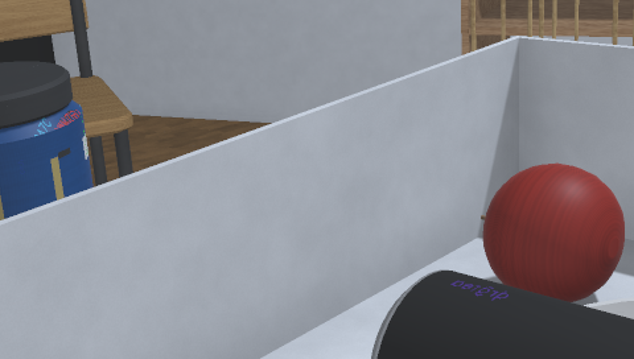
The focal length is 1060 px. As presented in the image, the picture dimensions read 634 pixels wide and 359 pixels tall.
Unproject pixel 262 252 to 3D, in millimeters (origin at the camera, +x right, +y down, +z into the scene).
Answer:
(-27, 36, 526)

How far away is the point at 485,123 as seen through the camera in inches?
25.78

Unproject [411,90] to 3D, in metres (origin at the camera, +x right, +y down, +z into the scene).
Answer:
(0.052, -0.049, 0.594)

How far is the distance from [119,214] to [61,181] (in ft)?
0.149

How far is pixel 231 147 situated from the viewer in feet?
1.633

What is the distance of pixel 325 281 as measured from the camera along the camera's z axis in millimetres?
567

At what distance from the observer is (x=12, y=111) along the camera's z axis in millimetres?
462

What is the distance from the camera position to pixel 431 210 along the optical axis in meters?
0.629

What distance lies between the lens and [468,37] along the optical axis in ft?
6.837

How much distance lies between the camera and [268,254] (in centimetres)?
53.0

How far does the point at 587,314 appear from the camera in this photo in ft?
0.911

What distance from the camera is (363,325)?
56.7 cm

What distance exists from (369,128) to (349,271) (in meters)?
0.078

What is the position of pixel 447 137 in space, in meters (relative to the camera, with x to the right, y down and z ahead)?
(0.076, -0.024, 0.627)
